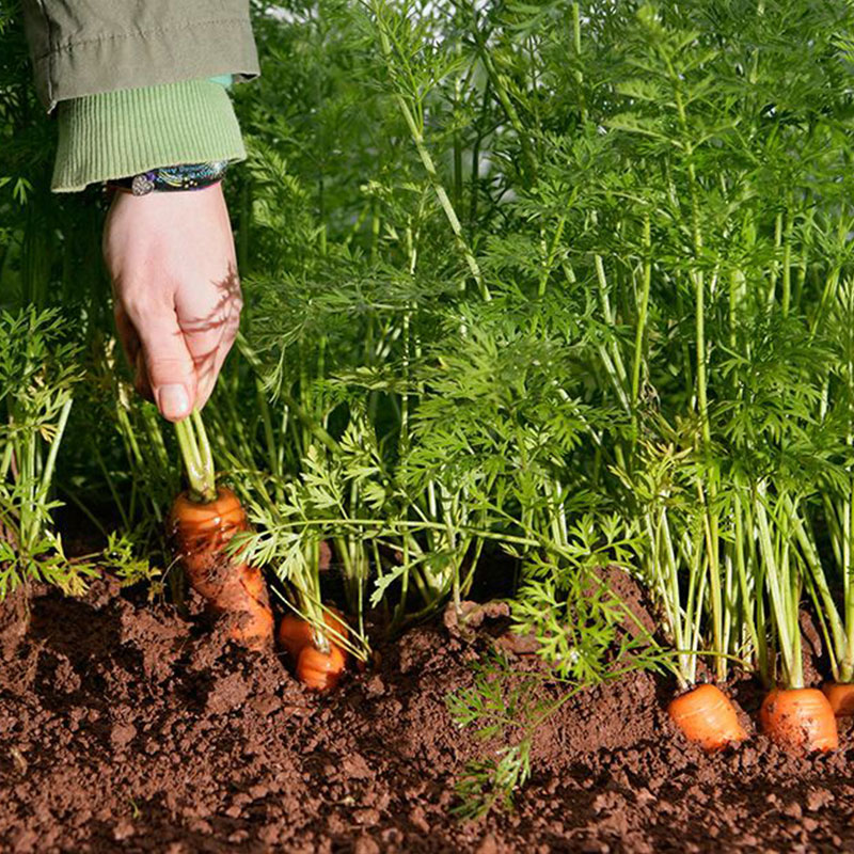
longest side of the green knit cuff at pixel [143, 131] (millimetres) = 105
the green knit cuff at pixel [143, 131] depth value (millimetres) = 1124
